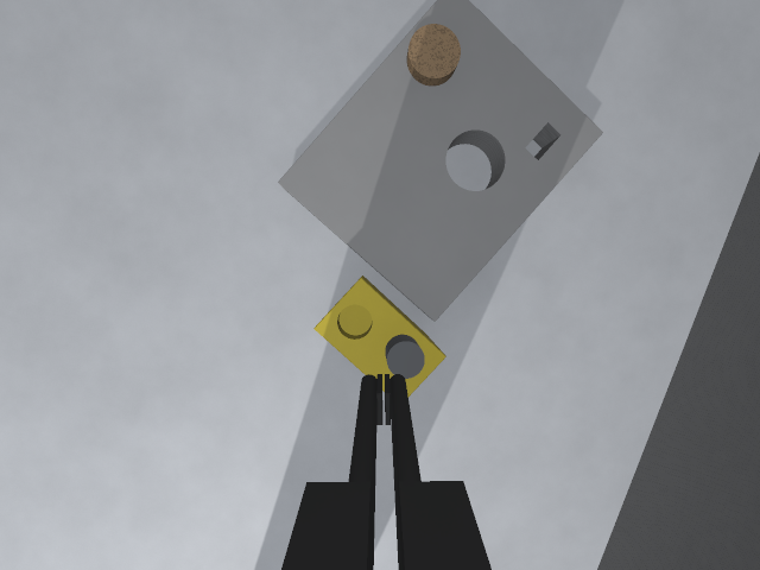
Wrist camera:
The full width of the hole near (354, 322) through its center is 21mm.
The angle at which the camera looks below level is 86°.
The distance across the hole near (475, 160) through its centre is 45mm.
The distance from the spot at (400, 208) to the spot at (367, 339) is 101mm.
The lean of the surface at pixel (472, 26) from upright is 90°.
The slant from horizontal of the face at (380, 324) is 0°.
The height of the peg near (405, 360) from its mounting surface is 18mm.
